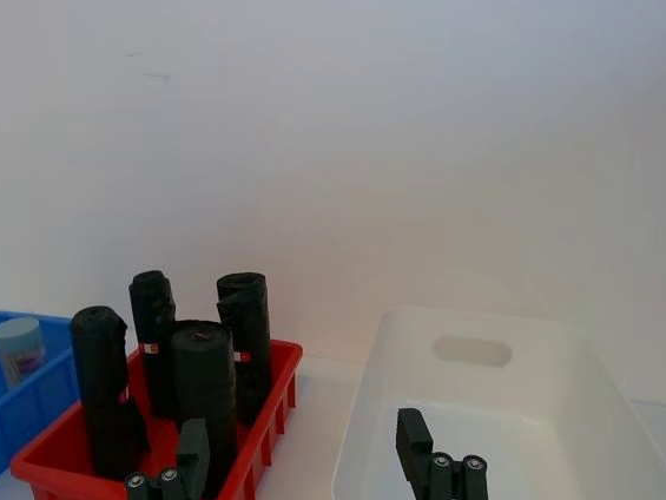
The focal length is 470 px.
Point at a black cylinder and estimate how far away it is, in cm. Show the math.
Location: (117, 431)
Opposite edges: (80, 398), (127, 390)
Span in pixels = sqrt((127 - 80)**2 + (398 - 390)**2) = 48 px
True span ~ 3.8 cm
Depth = focal length * true span / span in pixels = 470 * 3.8 / 48 = 37.2 cm
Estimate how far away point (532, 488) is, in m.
0.403
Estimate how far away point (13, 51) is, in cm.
58.2
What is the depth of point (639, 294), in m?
0.481
